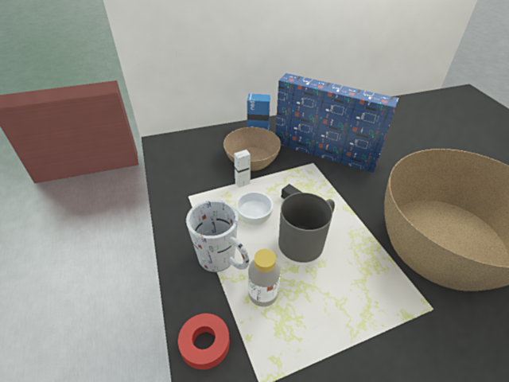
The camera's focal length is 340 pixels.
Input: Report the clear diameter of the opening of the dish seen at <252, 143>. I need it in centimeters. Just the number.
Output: 12
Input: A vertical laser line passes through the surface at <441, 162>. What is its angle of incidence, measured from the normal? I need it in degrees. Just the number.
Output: 82
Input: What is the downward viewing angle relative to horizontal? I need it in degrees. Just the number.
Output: 44
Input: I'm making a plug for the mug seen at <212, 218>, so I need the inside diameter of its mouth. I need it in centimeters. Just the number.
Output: 7
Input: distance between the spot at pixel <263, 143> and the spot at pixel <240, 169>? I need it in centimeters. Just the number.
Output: 15
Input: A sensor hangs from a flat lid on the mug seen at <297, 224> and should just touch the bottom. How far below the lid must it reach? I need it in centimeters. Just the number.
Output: 8
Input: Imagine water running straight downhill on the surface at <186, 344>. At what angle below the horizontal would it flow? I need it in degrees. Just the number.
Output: 0
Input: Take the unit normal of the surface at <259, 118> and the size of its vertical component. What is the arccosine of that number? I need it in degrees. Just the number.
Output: 90
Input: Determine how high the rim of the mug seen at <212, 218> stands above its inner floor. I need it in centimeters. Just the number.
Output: 10
